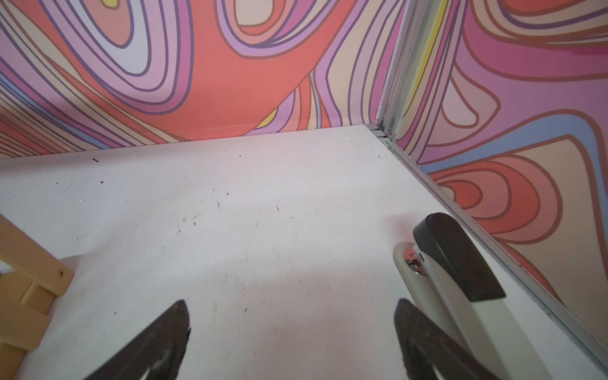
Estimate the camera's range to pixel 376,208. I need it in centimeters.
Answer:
26.8 centimetres
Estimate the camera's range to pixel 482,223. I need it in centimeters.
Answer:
29.0 centimetres
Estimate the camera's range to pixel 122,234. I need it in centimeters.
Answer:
23.7 centimetres
